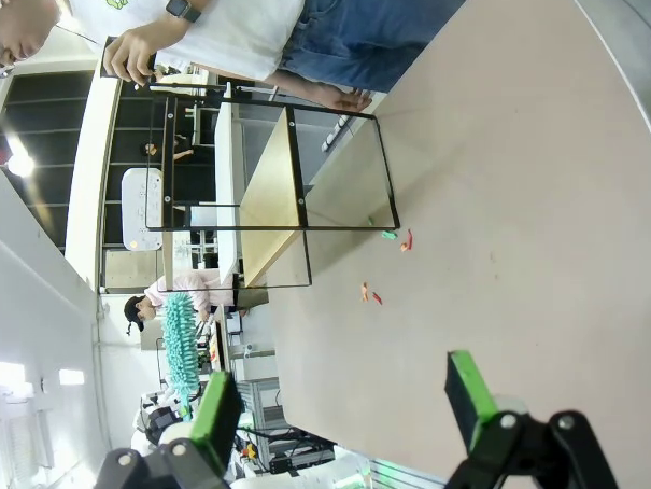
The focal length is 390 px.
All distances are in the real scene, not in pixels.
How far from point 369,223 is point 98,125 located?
6.69m

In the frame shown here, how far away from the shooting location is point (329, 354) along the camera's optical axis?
2.743ft

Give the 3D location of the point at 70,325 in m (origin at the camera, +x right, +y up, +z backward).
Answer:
(-3.120, -0.978, -3.931)

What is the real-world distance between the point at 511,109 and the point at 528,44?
0.252 feet

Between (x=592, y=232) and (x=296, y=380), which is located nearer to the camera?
(x=592, y=232)

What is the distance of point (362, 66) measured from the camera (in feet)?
2.54

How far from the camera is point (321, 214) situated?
2.829 feet

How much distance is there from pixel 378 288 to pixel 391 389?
171mm

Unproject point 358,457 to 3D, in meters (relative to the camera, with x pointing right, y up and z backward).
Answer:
(0.094, -0.609, -0.990)

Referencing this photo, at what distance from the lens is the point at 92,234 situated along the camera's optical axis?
524.1cm

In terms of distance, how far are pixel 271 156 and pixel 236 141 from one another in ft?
5.54

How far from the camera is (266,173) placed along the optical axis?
2.162 ft

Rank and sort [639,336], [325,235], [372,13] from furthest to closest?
[325,235] > [372,13] > [639,336]

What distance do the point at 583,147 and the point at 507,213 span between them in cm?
11.7

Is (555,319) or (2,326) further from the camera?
(2,326)

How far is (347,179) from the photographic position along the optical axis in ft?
2.43

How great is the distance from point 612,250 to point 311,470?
3.210 ft

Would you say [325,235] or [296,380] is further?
[296,380]

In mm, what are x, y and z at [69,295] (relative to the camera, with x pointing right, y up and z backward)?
(-3182, -621, -4036)

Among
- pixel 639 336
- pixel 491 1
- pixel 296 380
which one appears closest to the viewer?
pixel 639 336

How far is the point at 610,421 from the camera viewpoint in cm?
25.2

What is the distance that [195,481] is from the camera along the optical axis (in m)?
0.08

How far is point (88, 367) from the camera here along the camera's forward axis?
4.38 metres
